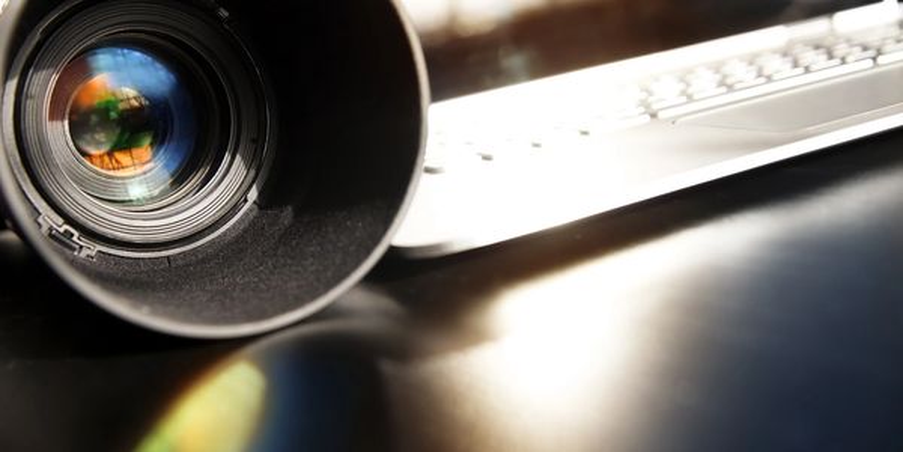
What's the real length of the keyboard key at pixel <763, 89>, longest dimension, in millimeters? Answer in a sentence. The estimated length of the keyboard key at pixel <763, 89> is 85 millimeters.
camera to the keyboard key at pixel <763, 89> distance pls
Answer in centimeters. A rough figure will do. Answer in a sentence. The keyboard key at pixel <763, 89> has a depth from the camera of 49 centimeters.
